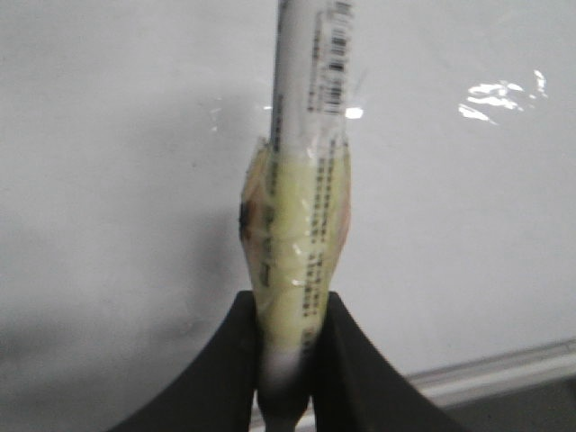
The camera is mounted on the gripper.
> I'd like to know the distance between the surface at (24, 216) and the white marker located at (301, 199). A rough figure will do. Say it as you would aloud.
Four inches.
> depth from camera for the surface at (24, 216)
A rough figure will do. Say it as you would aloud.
Six inches.
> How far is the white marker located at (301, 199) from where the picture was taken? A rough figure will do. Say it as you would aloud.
Three inches.
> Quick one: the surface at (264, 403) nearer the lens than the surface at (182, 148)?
Yes.
